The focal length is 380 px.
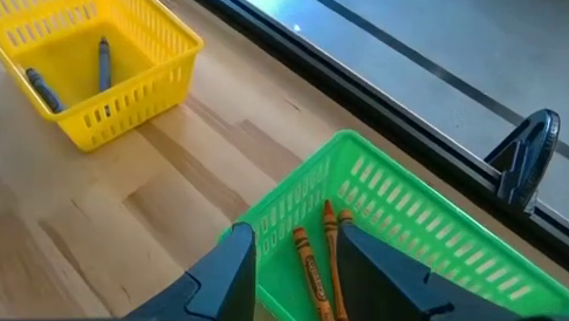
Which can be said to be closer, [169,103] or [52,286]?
[52,286]

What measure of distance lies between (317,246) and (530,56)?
2134 mm

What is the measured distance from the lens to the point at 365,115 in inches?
12.51

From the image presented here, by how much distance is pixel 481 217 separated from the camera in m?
0.282

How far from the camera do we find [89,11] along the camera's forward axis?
329 mm

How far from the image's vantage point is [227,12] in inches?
14.32

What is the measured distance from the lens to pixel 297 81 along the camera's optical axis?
13.27 inches

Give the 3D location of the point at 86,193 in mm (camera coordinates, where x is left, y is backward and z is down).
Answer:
(134, -247, 22)

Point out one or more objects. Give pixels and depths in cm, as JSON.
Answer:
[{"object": "yellow bin", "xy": [76, 45], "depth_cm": 32.0}, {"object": "green bin", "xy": [434, 245], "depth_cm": 23.2}]

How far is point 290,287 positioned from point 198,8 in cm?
28.3

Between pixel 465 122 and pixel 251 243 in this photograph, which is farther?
pixel 465 122

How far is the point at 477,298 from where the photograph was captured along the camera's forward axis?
0.217ft

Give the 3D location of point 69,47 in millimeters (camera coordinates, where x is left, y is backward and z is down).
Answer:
(184, -317, -97)

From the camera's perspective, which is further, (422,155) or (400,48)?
(400,48)

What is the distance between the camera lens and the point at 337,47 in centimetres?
175.6

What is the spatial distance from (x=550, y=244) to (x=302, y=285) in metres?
0.177

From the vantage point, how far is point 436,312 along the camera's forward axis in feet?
0.198

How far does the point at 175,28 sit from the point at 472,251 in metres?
0.244
